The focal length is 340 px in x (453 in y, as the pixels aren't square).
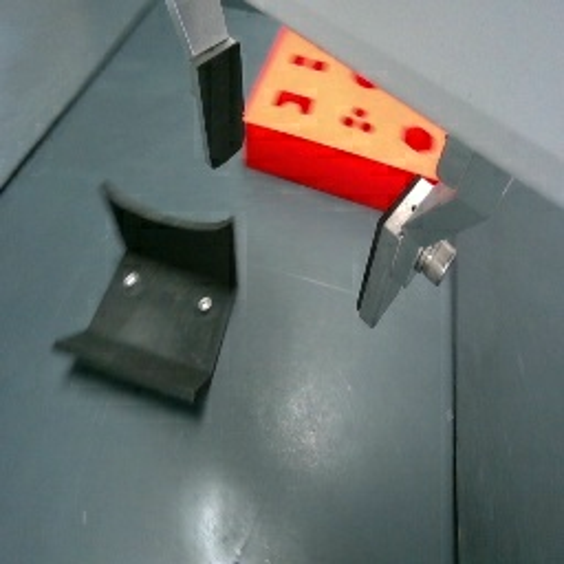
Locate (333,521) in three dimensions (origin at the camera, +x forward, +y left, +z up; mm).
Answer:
(253, -43, -133)

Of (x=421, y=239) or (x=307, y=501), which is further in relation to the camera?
(x=307, y=501)

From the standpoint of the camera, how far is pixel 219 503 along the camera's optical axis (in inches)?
10.08

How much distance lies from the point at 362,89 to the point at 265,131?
130 millimetres

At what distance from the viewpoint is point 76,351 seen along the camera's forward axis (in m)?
0.266

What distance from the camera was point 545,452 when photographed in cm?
22.8

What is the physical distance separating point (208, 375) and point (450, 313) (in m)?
0.235

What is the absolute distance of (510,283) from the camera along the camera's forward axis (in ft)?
0.980

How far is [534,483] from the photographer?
0.738ft

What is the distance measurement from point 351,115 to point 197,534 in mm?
341

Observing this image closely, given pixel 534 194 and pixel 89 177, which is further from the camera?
pixel 89 177

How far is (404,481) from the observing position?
0.266m

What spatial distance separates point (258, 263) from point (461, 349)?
19.9 cm

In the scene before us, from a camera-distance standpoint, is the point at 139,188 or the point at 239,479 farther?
the point at 139,188

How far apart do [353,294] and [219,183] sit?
0.183 metres

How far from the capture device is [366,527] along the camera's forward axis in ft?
0.826

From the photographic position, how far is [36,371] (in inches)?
11.66

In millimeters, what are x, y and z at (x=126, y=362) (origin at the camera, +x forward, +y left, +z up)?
(270, 118, -48)

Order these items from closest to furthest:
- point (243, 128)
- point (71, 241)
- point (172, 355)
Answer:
point (243, 128)
point (172, 355)
point (71, 241)

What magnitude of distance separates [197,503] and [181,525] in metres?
0.015

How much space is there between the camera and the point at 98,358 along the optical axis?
26.4cm

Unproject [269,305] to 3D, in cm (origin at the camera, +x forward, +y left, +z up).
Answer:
(33.3, 0.6, -1.7)

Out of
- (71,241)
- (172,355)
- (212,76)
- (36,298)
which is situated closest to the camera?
(212,76)
